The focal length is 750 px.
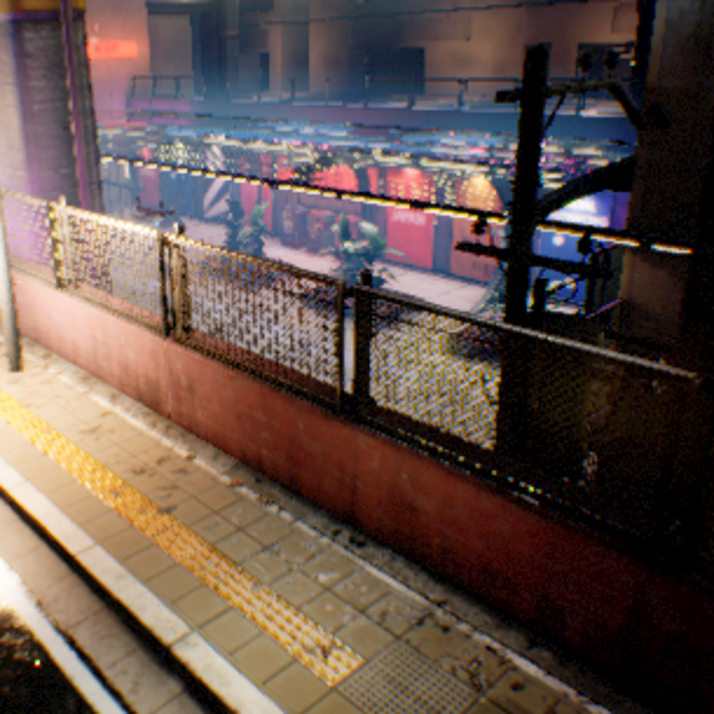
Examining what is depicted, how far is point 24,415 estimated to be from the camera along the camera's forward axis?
839 centimetres

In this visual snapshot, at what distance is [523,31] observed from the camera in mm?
50151

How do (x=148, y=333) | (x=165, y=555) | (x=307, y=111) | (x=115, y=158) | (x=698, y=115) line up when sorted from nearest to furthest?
(x=165, y=555) < (x=148, y=333) < (x=698, y=115) < (x=115, y=158) < (x=307, y=111)

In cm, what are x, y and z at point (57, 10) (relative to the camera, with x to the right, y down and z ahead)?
(-524, -607, 1200)

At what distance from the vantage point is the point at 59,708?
507 cm

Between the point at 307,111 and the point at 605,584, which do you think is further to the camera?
the point at 307,111

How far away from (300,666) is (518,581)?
5.38 feet

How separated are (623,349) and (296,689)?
24.0 ft

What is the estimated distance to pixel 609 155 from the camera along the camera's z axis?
68.7 ft

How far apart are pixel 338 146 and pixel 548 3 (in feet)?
72.7

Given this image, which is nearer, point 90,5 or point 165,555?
point 165,555

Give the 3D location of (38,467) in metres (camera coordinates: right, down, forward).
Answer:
(-3.32, 1.14, 7.42)

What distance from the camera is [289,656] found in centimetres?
540

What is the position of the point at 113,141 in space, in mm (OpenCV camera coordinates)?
(-16165, -14257, 46628)

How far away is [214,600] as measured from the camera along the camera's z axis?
584 cm

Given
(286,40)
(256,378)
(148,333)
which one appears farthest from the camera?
(286,40)

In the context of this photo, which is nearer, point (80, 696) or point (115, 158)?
point (80, 696)

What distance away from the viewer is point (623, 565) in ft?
16.7

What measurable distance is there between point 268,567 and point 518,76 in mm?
50758

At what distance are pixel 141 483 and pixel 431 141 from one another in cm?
1937

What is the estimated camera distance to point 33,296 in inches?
394

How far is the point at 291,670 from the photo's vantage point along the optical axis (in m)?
5.28

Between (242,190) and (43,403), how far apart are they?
1344 inches
